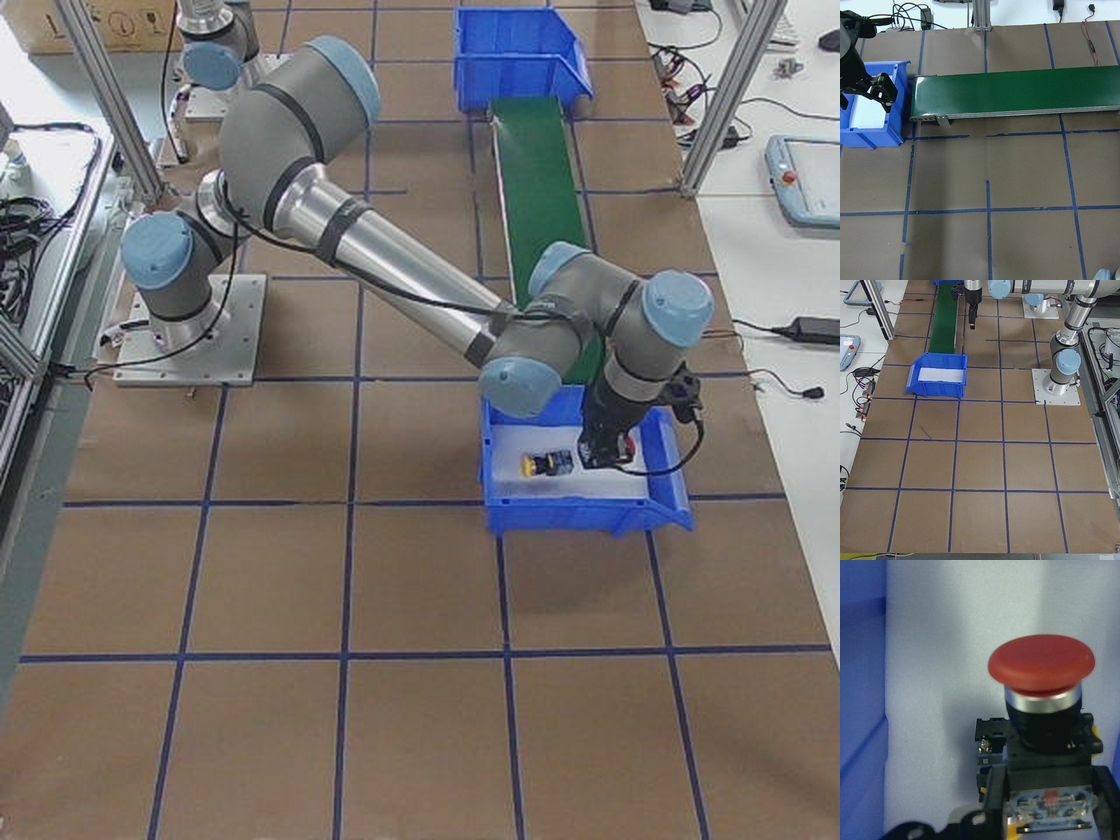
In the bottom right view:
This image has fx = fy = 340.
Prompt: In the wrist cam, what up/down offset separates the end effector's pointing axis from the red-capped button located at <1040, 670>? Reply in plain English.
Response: Target offset 57 mm up.

